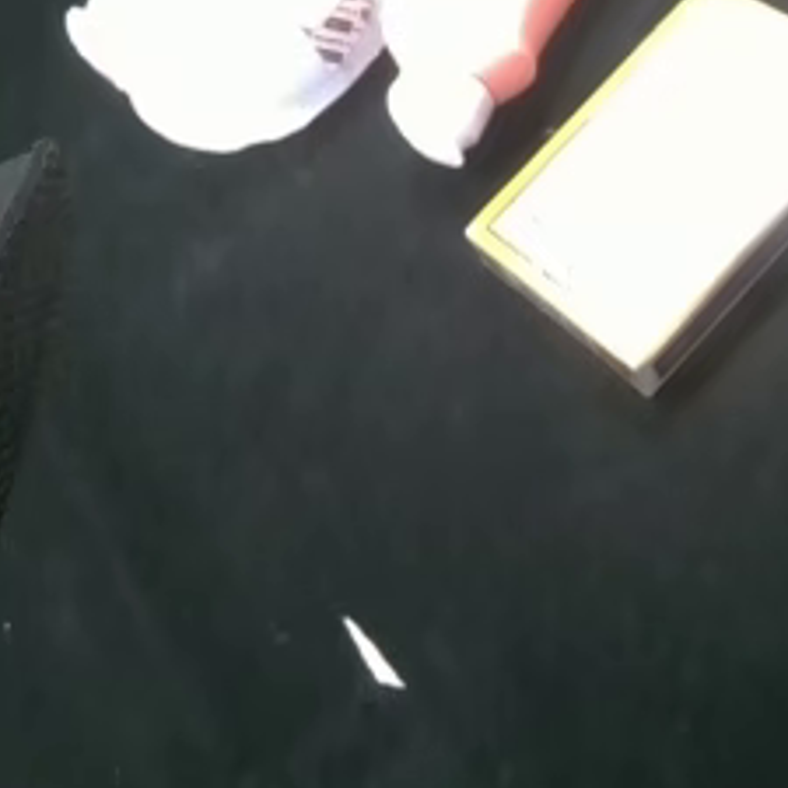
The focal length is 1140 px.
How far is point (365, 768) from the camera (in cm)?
26.1
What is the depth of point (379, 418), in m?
0.300
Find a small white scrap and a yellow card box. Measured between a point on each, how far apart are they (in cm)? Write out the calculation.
Small white scrap: at (372, 656), depth ~ 27.3 cm
Yellow card box: at (723, 134), depth ~ 27.9 cm
Gap in the image plane ~ 15.2 cm
Depth gap = 27.9 - 27.3 = 0.6 cm
Total distance = sqrt(gap in the image plane**2 + depth gap**2) = sqrt(15.2**2 + 0.6**2) = 15.2 cm
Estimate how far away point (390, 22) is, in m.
0.333
